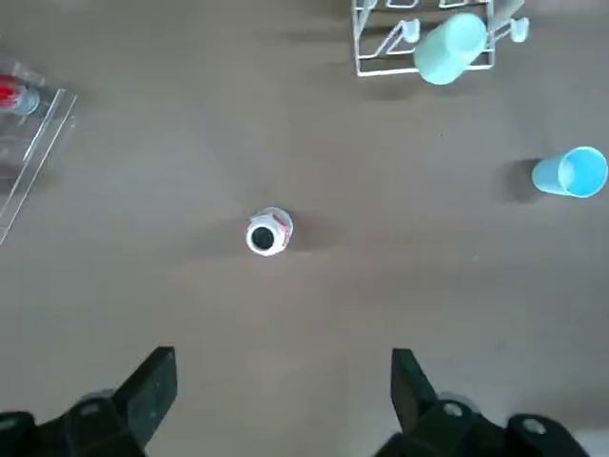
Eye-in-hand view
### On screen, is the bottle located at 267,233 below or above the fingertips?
Above.

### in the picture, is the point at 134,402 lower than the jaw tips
Yes.

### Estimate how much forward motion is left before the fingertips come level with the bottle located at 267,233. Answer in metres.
Approx. 0.302 m.

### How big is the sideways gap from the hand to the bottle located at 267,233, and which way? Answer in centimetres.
Left by 4.4 cm.

